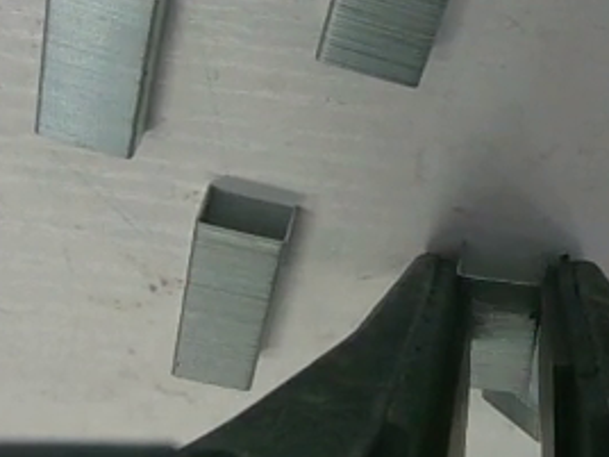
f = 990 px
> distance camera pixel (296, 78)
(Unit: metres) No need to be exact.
0.13 metres.
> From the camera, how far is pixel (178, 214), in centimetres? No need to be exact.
15 centimetres.
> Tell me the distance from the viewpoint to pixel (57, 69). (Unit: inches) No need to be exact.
5 inches.
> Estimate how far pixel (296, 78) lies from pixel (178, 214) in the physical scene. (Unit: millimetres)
33 millimetres.
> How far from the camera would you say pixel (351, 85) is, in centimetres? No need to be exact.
13 centimetres.
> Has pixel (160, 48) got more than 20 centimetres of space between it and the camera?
Nope.
